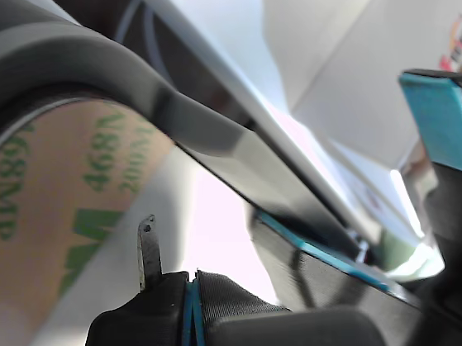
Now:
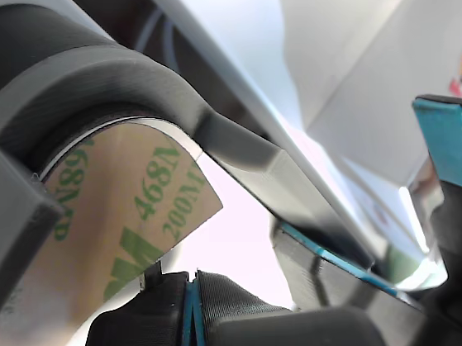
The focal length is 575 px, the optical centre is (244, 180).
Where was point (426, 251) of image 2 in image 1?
[422, 236]
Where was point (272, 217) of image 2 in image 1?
[249, 206]
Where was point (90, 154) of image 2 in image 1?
[30, 142]
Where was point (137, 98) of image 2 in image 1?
[85, 78]
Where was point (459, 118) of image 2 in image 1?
[450, 93]
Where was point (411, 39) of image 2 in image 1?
[399, 15]
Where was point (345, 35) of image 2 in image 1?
[329, 13]
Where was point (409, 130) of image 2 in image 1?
[399, 109]
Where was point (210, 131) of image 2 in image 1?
[170, 113]
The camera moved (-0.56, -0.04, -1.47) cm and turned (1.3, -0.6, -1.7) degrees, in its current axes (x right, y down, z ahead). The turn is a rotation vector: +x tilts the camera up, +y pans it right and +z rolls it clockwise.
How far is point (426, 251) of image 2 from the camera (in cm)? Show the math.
In image 1: (422, 236)
Lens distortion: too large to triangulate
Estimated depth ≈ 41.4 cm
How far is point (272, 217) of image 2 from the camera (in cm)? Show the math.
In image 1: (249, 206)
Lens distortion: small
With the camera's turn undone = (249, 206) rotated by (-1.3, 0.6, 1.7) degrees = (254, 219)
Disparity in x = 254 - 272 = -18 px
Pixels from centre = 254 - 244 = 10 px
Depth = (focal length * move right - pixels from centre * move ahead) / disparity = (575 * (-0.56) - 10 * (-1.47)) / (-18) = (-322 - (-14.7)) / (-18) = -307.3 / (-18) = 17.1 cm
